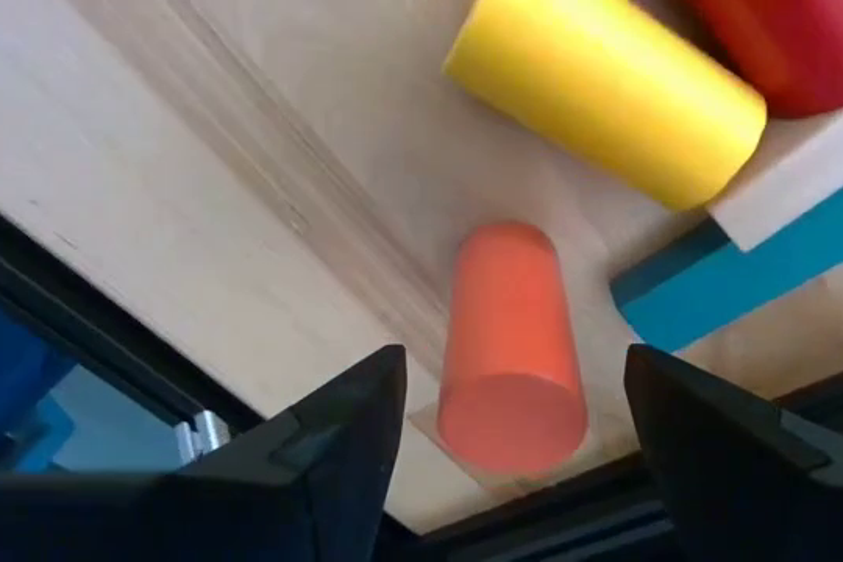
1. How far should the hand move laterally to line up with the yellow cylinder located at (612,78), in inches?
0.5 inches to the right.
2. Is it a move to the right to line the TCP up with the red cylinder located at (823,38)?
Yes.
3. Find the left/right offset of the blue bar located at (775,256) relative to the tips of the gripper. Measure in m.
0.062 meters to the right.
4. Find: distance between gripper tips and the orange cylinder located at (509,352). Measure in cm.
1.6 centimeters.
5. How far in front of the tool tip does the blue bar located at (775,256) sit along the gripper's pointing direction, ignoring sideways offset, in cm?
2.0 centimeters.
